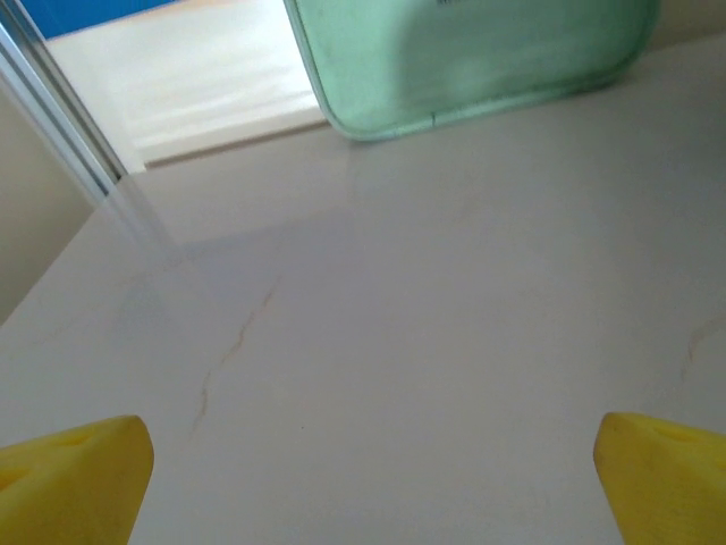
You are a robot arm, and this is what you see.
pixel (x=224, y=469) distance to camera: 0.185 meters
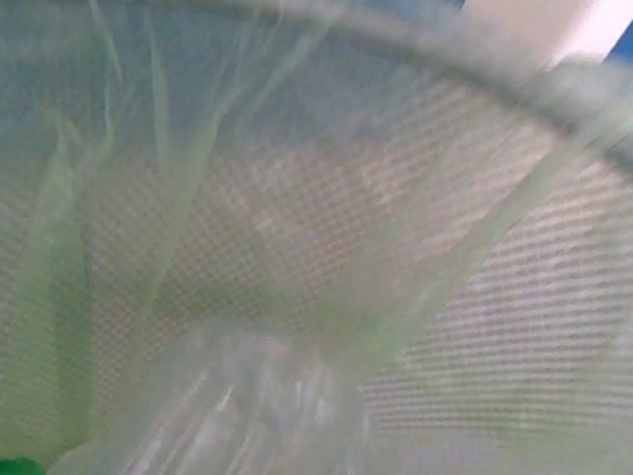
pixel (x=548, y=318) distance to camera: 0.156 meters
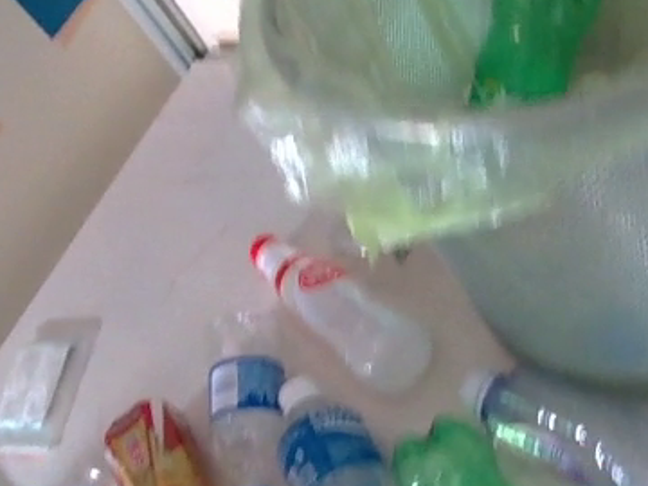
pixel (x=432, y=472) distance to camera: 0.399 meters
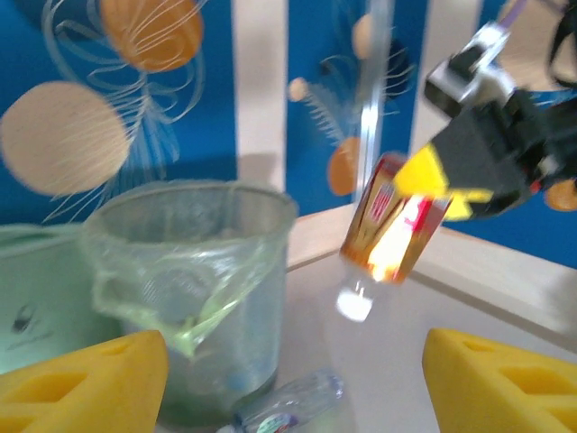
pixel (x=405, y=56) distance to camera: 0.849 meters
